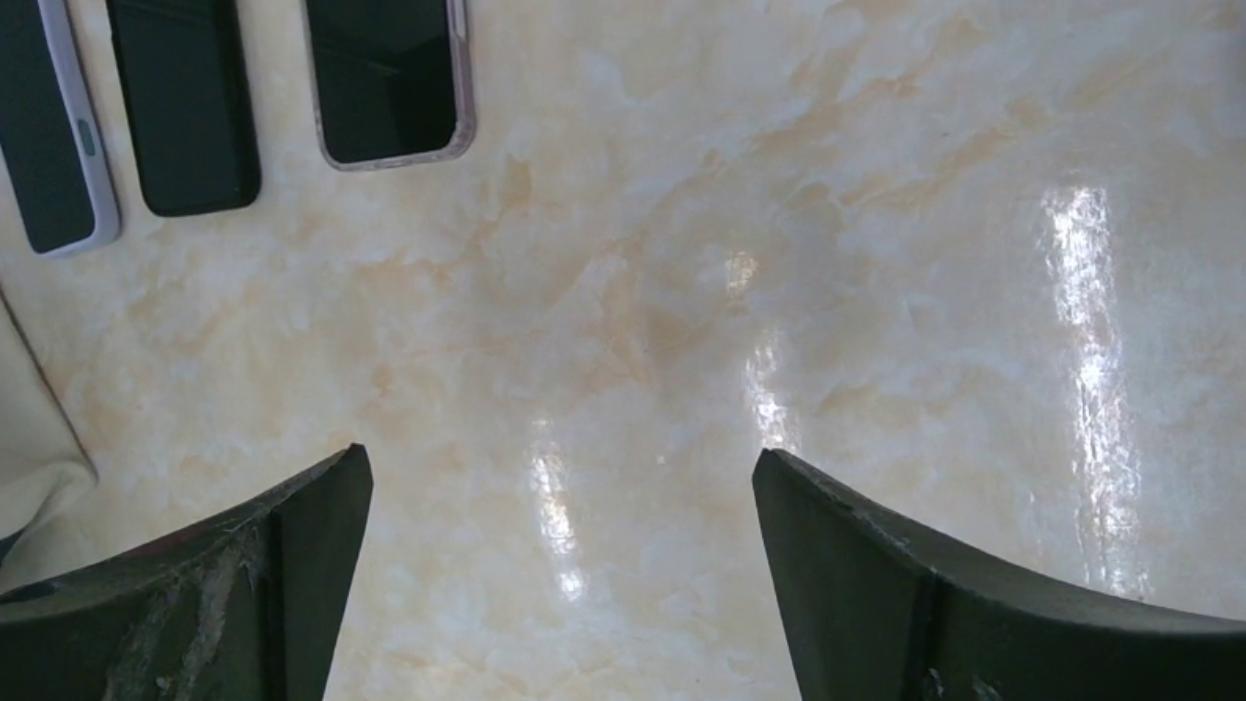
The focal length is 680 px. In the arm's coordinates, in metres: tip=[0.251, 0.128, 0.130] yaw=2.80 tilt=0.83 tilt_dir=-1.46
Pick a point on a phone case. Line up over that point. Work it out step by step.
Phone case: pixel (36, 93)
Where the gripper would land: (702, 383)
Offset right in the image ≈ -0.358 m
Offset up in the image ≈ 0.134 m
Image right, in the arm's axes = (cos(yaw), sin(yaw)) = (cos(2.80), sin(2.80)) = (-0.942, 0.335)
Image up, in the arm's axes = (-sin(yaw), cos(yaw)) = (-0.335, -0.942)
Move = offset right × image right + offset up × image up = -0.358 × (-0.942, 0.335) + 0.134 × (-0.335, -0.942) = (0.292, -0.246) m
New position = tip + move = (0.251, 0.128) + (0.292, -0.246) = (0.543, -0.118) m
Length of the move = √(0.292² + (-0.246)²) = 0.382 m
Already lined up (within 0.02 m)? 0.382 ≥ 0.02, so no
